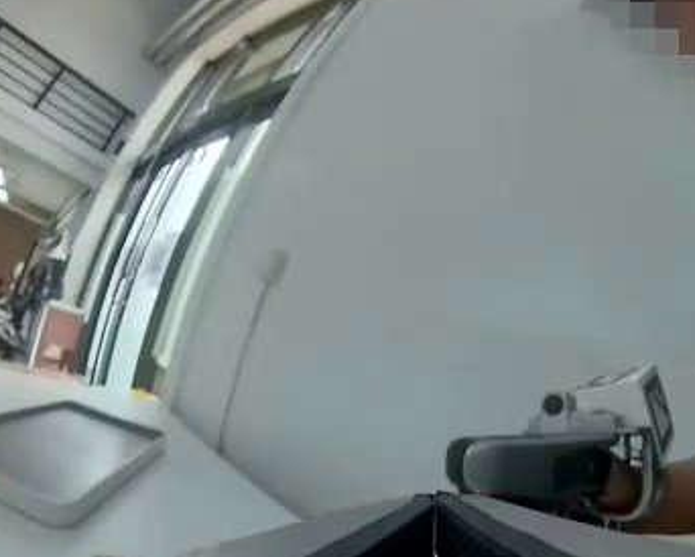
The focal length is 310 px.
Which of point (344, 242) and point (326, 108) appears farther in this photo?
point (326, 108)

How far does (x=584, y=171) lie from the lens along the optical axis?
1.923 feet

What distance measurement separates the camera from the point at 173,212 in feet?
8.160

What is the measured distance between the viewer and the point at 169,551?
0.869 ft

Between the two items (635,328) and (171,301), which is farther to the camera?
(171,301)

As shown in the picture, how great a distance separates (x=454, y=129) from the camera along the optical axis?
850mm

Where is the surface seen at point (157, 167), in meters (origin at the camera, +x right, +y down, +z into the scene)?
(-2.133, -1.274, 3.342)

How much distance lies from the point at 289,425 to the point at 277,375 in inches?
5.58

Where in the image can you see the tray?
(49, 446)

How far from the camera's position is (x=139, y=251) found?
8.654 feet

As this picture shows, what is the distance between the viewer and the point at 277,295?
3.014ft

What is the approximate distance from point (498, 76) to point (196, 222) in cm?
197.7

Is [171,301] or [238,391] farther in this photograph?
[171,301]

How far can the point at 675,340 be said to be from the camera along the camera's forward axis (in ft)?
1.150

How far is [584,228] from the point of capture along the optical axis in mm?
539

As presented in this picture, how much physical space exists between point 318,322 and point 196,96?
4.406m

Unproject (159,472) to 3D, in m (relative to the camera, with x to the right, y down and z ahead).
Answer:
(-0.350, 0.318, 0.455)

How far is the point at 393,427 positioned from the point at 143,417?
0.654 meters
